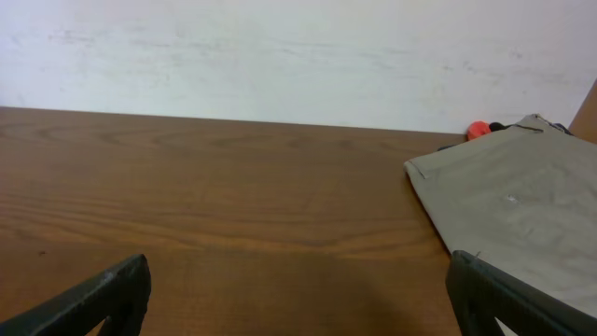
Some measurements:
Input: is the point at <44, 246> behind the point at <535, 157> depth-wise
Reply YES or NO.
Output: NO
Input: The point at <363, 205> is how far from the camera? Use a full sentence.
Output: In camera coordinates, the point at <363, 205> has a depth of 0.395 metres.
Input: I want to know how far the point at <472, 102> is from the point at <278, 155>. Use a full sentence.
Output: The segment joining the point at <472, 102> and the point at <278, 155> has a length of 0.377 metres.
